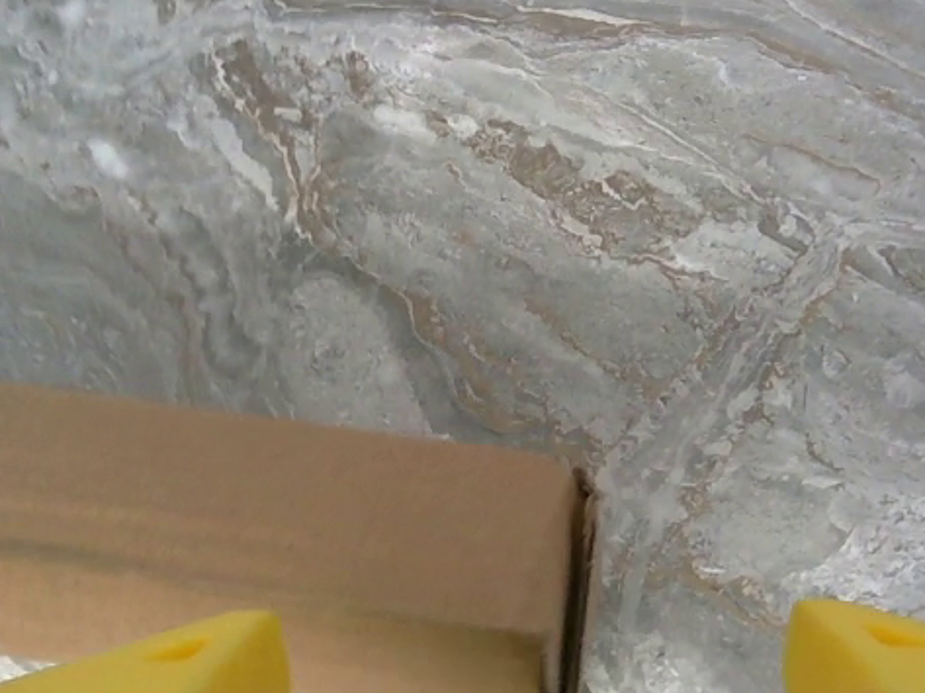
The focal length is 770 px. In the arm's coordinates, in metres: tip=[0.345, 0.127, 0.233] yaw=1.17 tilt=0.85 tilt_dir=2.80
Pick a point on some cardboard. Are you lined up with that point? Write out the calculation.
Cardboard: at (75, 525)
Where the gripper would land if it went straight down: (551, 651)
Error right in the picture ≈ -0.096 m
Error up in the picture ≈ 0.026 m
Picture right, in the arm's axes = (cos(yaw), sin(yaw)) = (cos(1.17), sin(1.17)) = (0.390, 0.921)
Picture up, in the arm's axes = (-sin(yaw), cos(yaw)) = (-0.921, 0.390)
Move = error right × picture right + error up × picture up = -0.096 × (0.390, 0.921) + 0.026 × (-0.921, 0.390) = (-0.061, -0.078) m
New position = tip + move = (0.345, 0.127) + (-0.061, -0.078) = (0.284, 0.049) m
Length of the move = √((-0.061)² + (-0.078)²) = 0.099 m
Lined up (within 0.02 m)? 0.099 ≥ 0.02, so no
